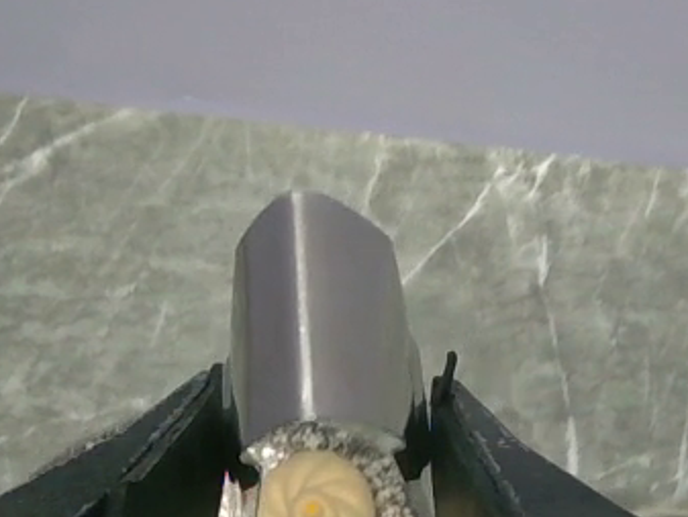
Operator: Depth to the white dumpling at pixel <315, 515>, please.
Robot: Close to 36.8 cm.
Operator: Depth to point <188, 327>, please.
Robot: Close to 45.1 cm.
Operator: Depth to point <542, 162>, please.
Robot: Close to 49.7 cm.
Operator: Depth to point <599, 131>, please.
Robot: Close to 48.1 cm.
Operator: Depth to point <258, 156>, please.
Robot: Close to 49.5 cm.
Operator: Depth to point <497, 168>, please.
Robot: Close to 49.5 cm.
